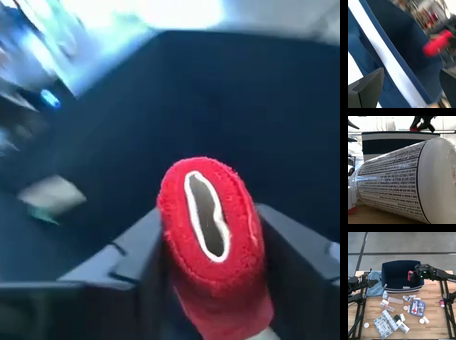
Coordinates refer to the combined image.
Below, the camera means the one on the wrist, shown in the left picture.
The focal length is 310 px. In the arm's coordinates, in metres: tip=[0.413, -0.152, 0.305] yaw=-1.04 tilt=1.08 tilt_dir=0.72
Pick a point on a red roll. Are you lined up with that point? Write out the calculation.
Red roll: at (206, 222)
Going straight down, the gripper lands at: (219, 222)
Gap right in the image ≈ 0.001 m
Gap up in the image ≈ -0.011 m
Image right, in the arm's axes = (cos(yaw), sin(yaw)) = (cos(-1.04), sin(-1.04)) = (0.506, -0.862)
Image up, in the arm's axes = (-sin(yaw), cos(yaw)) = (0.862, 0.506)
Move = gap right × image right + gap up × image up = 0.001 × (0.506, -0.862) + (-0.011) × (0.862, 0.506) = (-0.009, -0.006) m
New position = tip + move = (0.413, -0.152) + (-0.009, -0.006) = (0.404, -0.158) m
Distance to move = √((-0.009)² + (-0.006)²) = 0.011 m
Lined up (within 0.02 m)? 0.011 < 0.02, so yes
